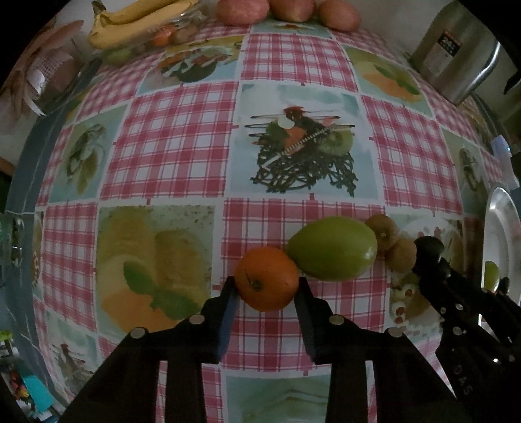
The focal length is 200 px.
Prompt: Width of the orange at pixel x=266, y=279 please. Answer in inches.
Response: About 1.4 in across.

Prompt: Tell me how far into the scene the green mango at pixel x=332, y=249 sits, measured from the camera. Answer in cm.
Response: Looks like 9.9 cm.

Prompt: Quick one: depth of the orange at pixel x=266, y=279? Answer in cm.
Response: That's 9.8 cm.

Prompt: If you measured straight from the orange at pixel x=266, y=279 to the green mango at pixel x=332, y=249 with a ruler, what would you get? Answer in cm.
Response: roughly 3.7 cm

